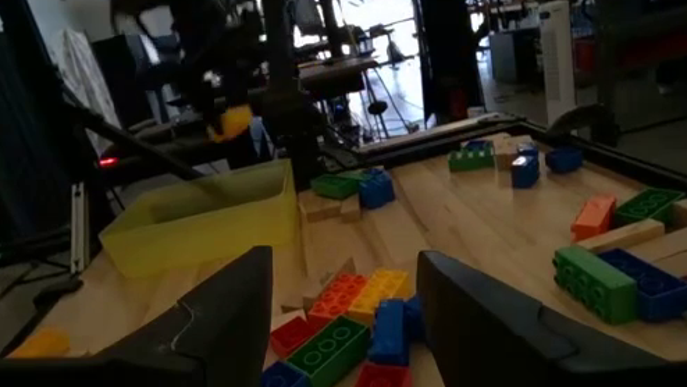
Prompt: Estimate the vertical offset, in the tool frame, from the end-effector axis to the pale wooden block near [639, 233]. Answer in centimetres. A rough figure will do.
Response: Down: 11 centimetres

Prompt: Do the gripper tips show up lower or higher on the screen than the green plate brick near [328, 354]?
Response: Higher

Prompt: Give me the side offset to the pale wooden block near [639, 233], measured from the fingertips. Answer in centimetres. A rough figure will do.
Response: Right: 27 centimetres

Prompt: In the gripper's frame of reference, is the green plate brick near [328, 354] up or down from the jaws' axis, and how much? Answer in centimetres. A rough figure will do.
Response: Down: 18 centimetres

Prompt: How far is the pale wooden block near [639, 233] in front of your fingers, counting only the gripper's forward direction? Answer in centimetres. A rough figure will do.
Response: 24 centimetres

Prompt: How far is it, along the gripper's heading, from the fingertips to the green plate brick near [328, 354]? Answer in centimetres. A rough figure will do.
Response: 17 centimetres

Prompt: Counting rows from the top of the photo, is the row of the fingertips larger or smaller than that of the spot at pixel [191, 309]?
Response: Smaller

